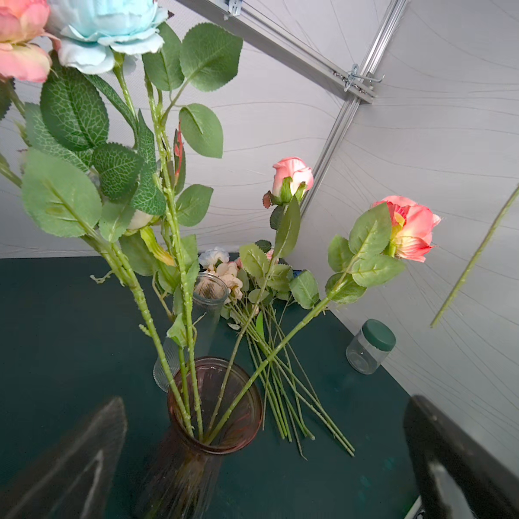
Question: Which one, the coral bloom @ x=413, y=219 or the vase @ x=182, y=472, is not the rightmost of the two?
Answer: The vase.

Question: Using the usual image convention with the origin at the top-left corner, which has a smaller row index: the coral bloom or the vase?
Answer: The coral bloom.

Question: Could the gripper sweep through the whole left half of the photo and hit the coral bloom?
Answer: No.

